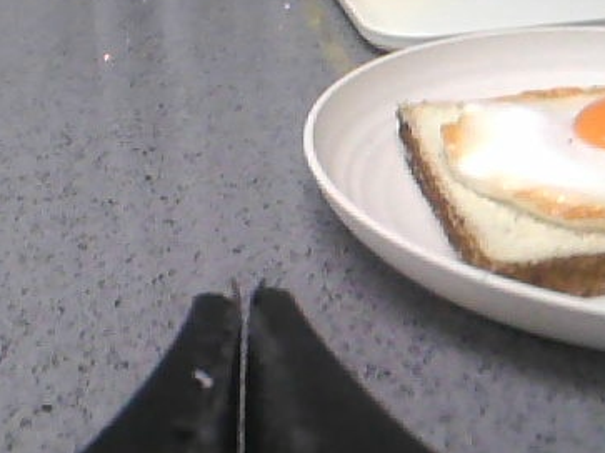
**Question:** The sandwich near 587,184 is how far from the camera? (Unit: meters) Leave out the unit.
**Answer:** 0.247

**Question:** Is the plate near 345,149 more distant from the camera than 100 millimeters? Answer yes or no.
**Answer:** Yes

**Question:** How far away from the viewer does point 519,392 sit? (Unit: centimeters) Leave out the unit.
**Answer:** 21.2

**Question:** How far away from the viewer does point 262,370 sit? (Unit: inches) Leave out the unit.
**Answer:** 4.0

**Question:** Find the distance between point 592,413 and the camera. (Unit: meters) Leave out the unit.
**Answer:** 0.205

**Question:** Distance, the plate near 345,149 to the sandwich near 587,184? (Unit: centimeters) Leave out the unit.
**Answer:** 8.6

